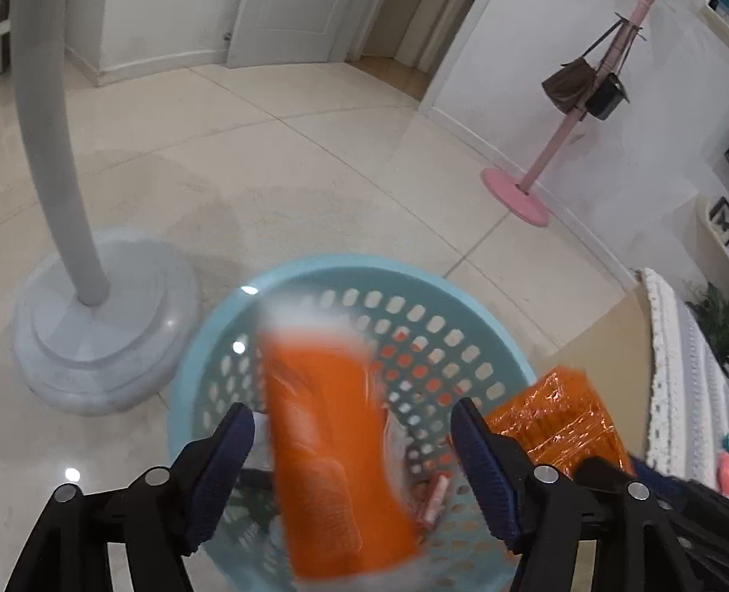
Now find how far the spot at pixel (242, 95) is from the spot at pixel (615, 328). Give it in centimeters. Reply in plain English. Measured in 3D, the distance from the spot at pixel (615, 328) to the spot at pixel (242, 95) is 140.3 centimeters.
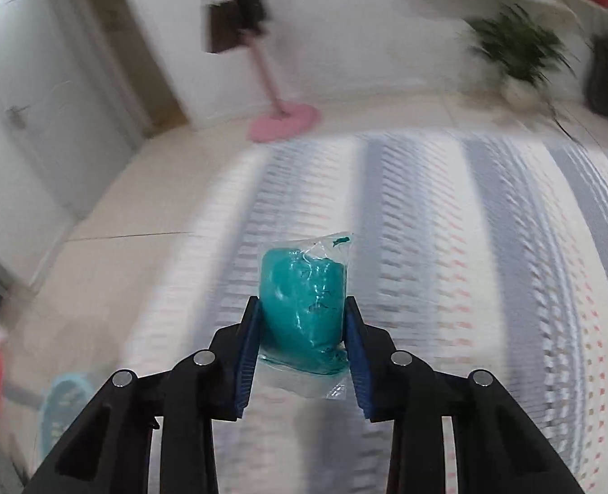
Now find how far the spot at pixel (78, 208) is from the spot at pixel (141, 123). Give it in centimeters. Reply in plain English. Measured in 3D, the distance from the spot at pixel (141, 123) to the spot at pixel (78, 208) is 100.4 centimeters.
